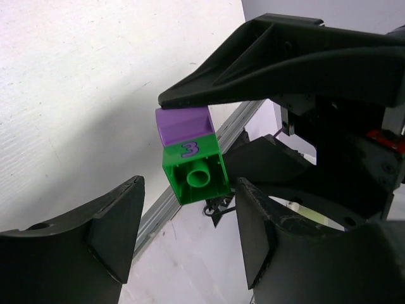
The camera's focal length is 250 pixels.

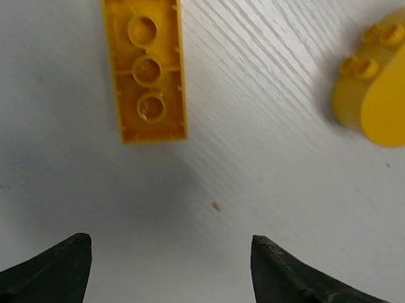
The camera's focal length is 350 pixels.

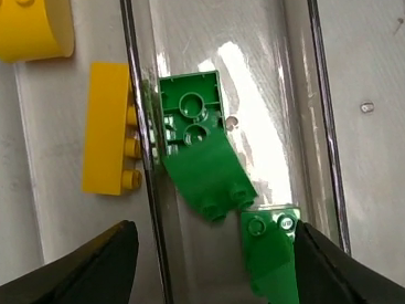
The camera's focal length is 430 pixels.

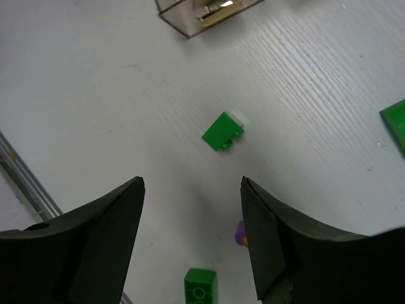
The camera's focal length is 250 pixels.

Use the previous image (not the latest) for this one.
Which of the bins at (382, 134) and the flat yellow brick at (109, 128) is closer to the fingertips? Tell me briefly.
The flat yellow brick.
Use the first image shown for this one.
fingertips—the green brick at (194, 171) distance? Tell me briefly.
Roughly 1.5 centimeters.
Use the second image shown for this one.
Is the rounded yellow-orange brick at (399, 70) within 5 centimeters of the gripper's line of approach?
No.
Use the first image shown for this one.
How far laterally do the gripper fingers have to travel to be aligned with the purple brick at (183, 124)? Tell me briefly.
About 0.3 centimeters to the left.
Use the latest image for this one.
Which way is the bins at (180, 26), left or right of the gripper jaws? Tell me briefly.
left
